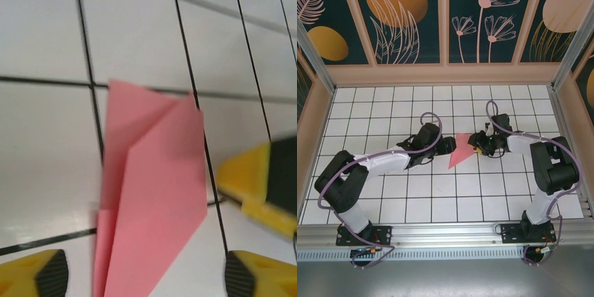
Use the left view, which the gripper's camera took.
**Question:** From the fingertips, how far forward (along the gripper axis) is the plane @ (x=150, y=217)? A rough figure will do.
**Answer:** Around 0.09 metres forward.

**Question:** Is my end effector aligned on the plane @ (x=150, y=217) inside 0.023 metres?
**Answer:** no

